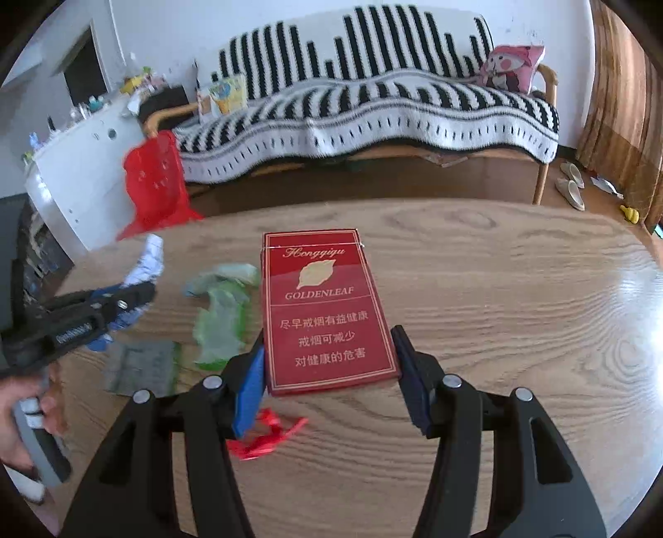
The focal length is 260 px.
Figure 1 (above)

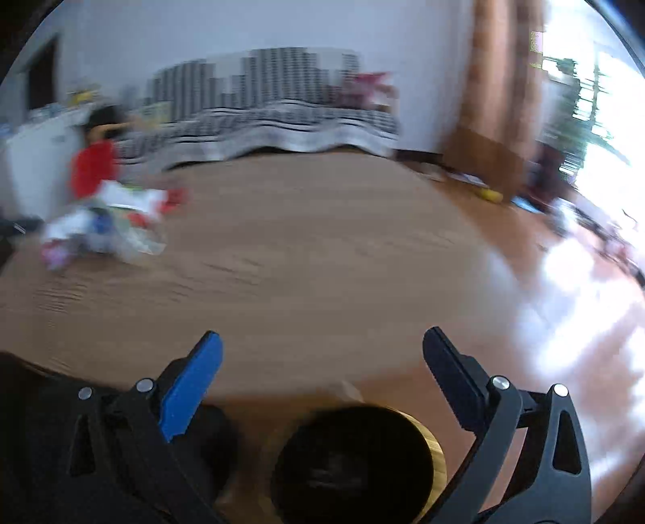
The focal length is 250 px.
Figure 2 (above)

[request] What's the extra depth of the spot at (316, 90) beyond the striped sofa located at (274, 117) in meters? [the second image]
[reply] The spot at (316, 90) is 0.338 m farther back.
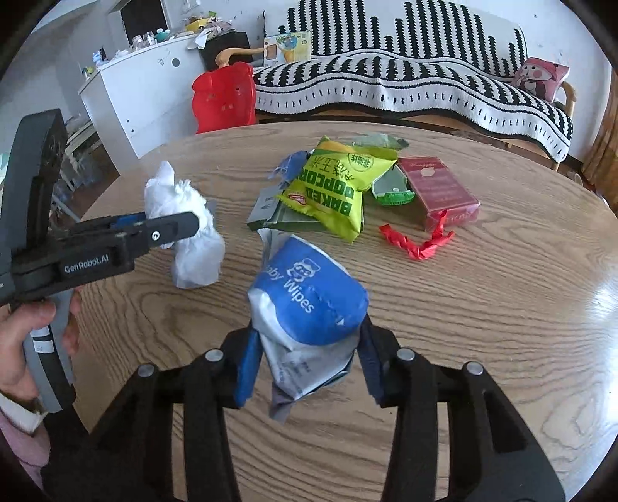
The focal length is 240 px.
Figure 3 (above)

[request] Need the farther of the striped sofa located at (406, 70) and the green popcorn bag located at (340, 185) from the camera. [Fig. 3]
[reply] The more distant is the striped sofa.
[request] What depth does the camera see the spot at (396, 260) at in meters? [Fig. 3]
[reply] The camera is 0.180 m from the spot at (396, 260).
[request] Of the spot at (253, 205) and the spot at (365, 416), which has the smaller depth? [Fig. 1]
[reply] the spot at (365, 416)
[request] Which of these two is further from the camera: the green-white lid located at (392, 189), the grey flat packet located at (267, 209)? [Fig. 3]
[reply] The grey flat packet is further.
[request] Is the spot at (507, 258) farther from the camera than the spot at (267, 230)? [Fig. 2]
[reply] Yes
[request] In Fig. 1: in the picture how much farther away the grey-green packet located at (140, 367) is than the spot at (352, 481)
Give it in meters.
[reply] It's 0.058 m deeper.
